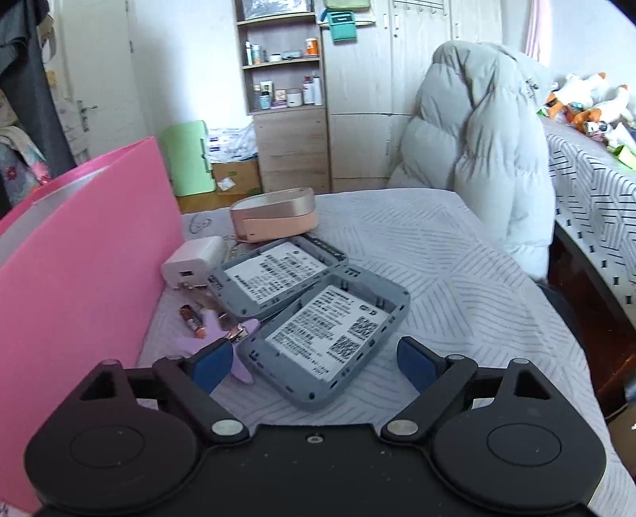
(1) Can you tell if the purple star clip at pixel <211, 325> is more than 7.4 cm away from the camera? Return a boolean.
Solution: True
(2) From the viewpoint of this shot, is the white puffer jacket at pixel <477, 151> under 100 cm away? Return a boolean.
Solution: True
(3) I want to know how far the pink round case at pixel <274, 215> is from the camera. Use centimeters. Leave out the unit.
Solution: 21.8
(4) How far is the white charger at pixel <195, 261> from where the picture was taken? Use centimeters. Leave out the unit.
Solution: 20.0
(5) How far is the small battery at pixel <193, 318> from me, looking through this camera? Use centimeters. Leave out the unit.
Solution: 18.1
